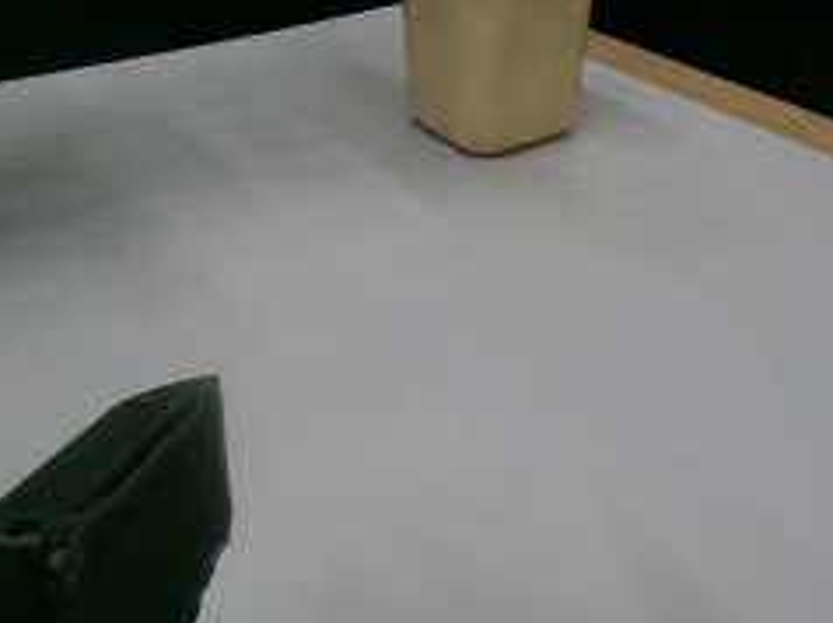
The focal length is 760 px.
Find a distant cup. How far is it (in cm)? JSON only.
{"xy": [495, 54], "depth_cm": 38.4}
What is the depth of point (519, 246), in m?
0.358
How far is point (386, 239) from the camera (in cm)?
36.3
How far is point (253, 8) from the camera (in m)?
0.655
